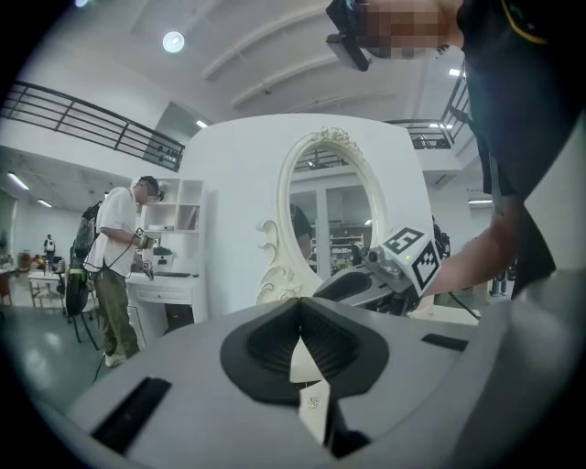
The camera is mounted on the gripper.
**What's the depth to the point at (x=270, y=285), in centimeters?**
About 36.7 cm.

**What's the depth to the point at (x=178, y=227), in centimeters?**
About 128.9 cm.

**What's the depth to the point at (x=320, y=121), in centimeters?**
About 112.2 cm.

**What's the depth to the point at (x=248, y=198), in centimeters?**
About 151.0 cm.

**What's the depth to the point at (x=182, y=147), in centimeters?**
About 257.6 cm.

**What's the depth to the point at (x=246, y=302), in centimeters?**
About 137.1 cm.

